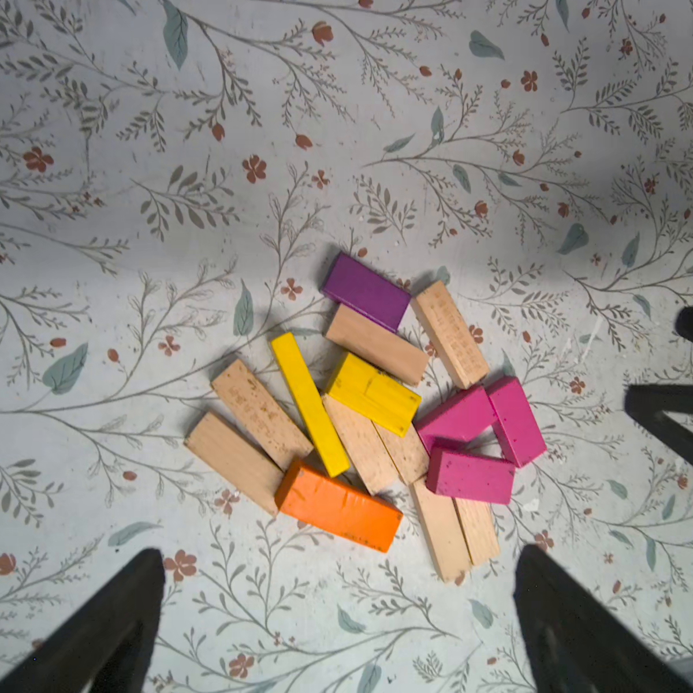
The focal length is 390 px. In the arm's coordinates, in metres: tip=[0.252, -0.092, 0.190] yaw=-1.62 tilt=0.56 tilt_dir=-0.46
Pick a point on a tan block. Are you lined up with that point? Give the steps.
Tan block: at (258, 412)
Spot straight below the gripper: (276, 437)
Gap right in the image ≈ -0.012 m
Gap up in the image ≈ 0.015 m
Image right, in the arm's axes = (cos(yaw), sin(yaw)) = (cos(-1.62), sin(-1.62)) = (-0.049, -0.999)
Image up, in the arm's axes = (-sin(yaw), cos(yaw)) = (0.999, -0.049)
Move = gap right * image right + gap up * image up = -0.012 * (-0.049, -0.999) + 0.015 * (0.999, -0.049) = (0.016, 0.011) m
Target = tip + move = (0.252, -0.092) + (0.016, 0.011) = (0.268, -0.081) m
Length of the move = sqrt(0.016^2 + 0.011^2) = 0.019 m
Lined up (within 0.02 m)? 0.019 < 0.02, so yes
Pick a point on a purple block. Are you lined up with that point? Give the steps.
Purple block: at (354, 287)
Spot straight below the gripper: (276, 437)
Gap right in the image ≈ 0.052 m
Gap up in the image ≈ 0.093 m
Image right, in the arm's axes = (cos(yaw), sin(yaw)) = (cos(-1.62), sin(-1.62)) = (-0.049, -0.999)
Image up, in the arm's axes = (-sin(yaw), cos(yaw)) = (0.999, -0.049)
Move = gap right * image right + gap up * image up = 0.052 * (-0.049, -0.999) + 0.093 * (0.999, -0.049) = (0.090, -0.057) m
Target = tip + move = (0.252, -0.092) + (0.090, -0.057) = (0.342, -0.149) m
Length of the move = sqrt(0.090^2 + (-0.057)^2) = 0.107 m
Lined up (within 0.02 m)? 0.107 >= 0.02, so no
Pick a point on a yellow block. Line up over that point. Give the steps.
Yellow block: at (362, 386)
Spot straight below the gripper: (276, 437)
Gap right in the image ≈ 0.054 m
Gap up in the image ≈ 0.031 m
Image right, in the arm's axes = (cos(yaw), sin(yaw)) = (cos(-1.62), sin(-1.62)) = (-0.049, -0.999)
Image up, in the arm's axes = (-sin(yaw), cos(yaw)) = (0.999, -0.049)
Move = gap right * image right + gap up * image up = 0.054 * (-0.049, -0.999) + 0.031 * (0.999, -0.049) = (0.028, -0.055) m
Target = tip + move = (0.252, -0.092) + (0.028, -0.055) = (0.280, -0.147) m
Length of the move = sqrt(0.028^2 + (-0.055)^2) = 0.062 m
Lined up to begin with (within 0.02 m)? 0.062 >= 0.02, so no
